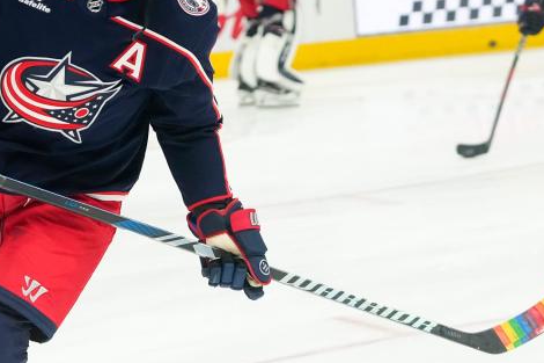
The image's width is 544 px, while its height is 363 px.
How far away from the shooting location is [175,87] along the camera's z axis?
4914 millimetres

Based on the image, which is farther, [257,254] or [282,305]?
[282,305]

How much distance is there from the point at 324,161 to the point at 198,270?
4082 mm

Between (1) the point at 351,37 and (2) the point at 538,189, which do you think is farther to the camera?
(1) the point at 351,37

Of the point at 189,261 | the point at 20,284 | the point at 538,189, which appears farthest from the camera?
the point at 538,189

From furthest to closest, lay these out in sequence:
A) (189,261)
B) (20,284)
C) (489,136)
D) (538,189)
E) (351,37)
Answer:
(351,37)
(489,136)
(538,189)
(189,261)
(20,284)

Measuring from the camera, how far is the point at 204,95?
4.98 metres

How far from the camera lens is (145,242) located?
32.2 feet

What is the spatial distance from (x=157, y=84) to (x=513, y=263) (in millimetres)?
4063

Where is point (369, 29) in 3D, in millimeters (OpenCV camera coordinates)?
(605, -938, 19389)

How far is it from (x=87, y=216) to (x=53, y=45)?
0.32 m

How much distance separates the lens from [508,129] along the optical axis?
1383cm

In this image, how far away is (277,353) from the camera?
281 inches

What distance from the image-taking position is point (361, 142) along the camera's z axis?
1375 centimetres

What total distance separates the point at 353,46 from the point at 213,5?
1449 centimetres

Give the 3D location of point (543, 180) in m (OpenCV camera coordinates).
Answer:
(0.98, 0.00, 11.35)

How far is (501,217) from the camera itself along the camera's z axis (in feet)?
33.3

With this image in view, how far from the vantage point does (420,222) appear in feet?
33.3

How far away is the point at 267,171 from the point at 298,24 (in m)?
6.29

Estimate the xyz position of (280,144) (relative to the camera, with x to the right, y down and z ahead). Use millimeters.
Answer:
(39, -166, 14046)

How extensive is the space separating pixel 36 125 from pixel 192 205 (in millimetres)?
342

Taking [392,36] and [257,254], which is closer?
[257,254]

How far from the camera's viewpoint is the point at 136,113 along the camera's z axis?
16.4ft
